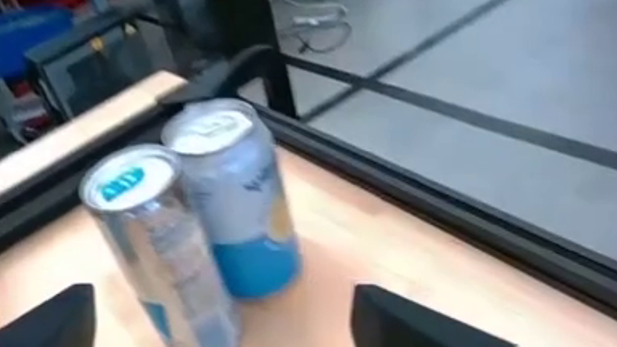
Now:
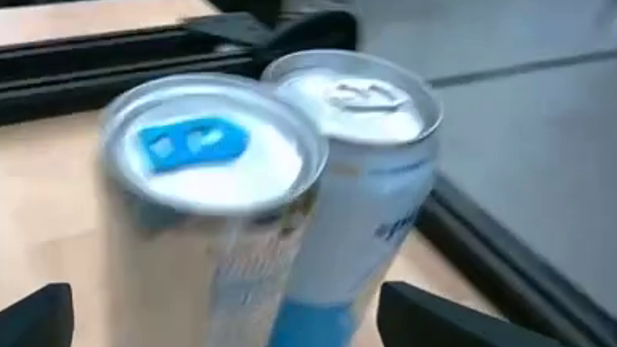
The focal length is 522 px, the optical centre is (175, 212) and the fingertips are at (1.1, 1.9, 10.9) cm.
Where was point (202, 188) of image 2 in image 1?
[127, 199]
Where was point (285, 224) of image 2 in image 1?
[167, 201]
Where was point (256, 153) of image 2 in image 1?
[148, 176]
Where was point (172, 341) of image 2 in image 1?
[150, 274]
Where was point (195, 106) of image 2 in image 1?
[122, 166]
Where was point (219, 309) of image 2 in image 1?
[160, 250]
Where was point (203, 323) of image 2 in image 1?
[158, 261]
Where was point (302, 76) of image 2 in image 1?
[182, 125]
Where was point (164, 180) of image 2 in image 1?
[112, 202]
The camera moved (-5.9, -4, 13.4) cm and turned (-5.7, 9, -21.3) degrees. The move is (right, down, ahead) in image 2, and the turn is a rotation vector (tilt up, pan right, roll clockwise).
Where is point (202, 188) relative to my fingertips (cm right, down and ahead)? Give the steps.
Match in image 1: (127, 199)
Lens distortion: small
Corrected for the turn = (127, 199) rotated by (5.7, -9, 21.3) degrees = (62, 114)
Shift in x = 62 - 202 = -140 px
Pixels from centre = 62 - 175 = -113 px
Depth = (focal length · move right - pixels from centre · move ahead) / shift = (522 · (-5.9) - (-113) · 13.4) / (-140) = (-3079.8 - (-1514.2)) / (-140) = -1565.6 / (-140) = 11.2 cm
Right of the camera = (x - centre x) · depth / focal length = (202 - 175) · 11.2 / 522 = 0.6 cm
Down from the camera = (y - centre y) · depth / focal length = (188 - 212) · 11.2 / 522 = -0.5 cm
Offset = (right, down, depth) - fingertips = (0.6, -0.5, 11.2) - (1.1, 1.9, 10.9) = (-0.5, -2.4, 0.3) cm
If I closed now, would that point be between the fingertips? no
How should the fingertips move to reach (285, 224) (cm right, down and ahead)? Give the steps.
Match in image 1: (167, 201)
Lens distortion: small
Corrected for the turn = (167, 201) rotated by (5.7, -9, 21.3) degrees = (100, 132)
Shift in x = 100 - 285 = -185 px
Pixels from centre = 100 - 175 = -75 px
Depth = (focal length · move right - pixels from centre · move ahead) / shift = (522 · (-5.9) - (-75) · 13.4) / (-185) = (-3079.8 - (-1005)) / (-185) = -2074.8 / (-185) = 11.2 cm
Right of the camera = (x - centre x) · depth / focal length = (285 - 175) · 11.2 / 522 = 2.4 cm
Down from the camera = (y - centre y) · depth / focal length = (224 - 212) · 11.2 / 522 = 0.3 cm
Offset = (right, down, depth) - fingertips = (2.4, 0.3, 11.2) - (1.1, 1.9, 10.9) = (1.3, -1.6, 0.3) cm
If I closed now, would that point be between the fingertips? maybe
